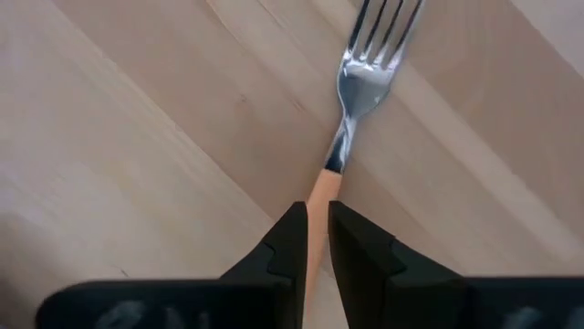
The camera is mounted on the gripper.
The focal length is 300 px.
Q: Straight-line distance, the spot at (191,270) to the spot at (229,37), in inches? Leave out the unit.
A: 4.3
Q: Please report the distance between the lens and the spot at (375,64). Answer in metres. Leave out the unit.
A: 0.127
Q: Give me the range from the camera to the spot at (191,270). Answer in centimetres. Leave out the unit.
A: 14.4
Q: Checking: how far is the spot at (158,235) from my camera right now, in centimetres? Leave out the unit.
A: 14.3
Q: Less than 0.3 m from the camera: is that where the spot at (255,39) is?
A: Yes.
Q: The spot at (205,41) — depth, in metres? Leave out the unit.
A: 0.130
